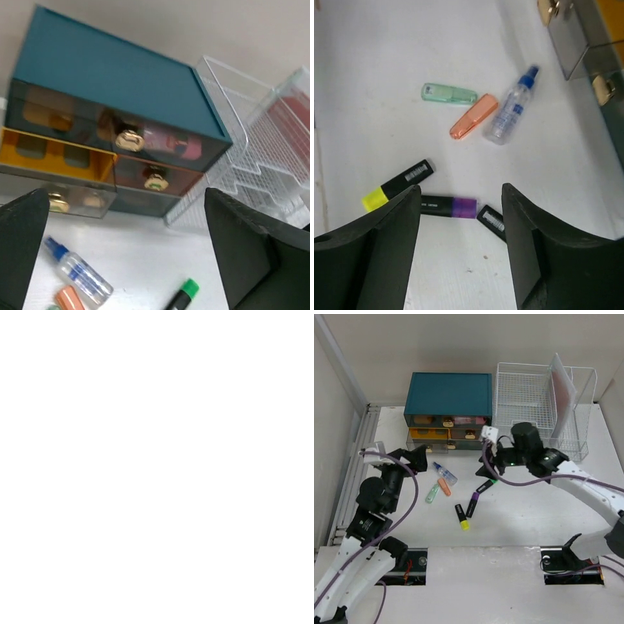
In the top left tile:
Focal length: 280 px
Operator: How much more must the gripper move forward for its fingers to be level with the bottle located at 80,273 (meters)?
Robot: ~0.05 m
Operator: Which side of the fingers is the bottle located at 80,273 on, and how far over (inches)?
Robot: 3 in left
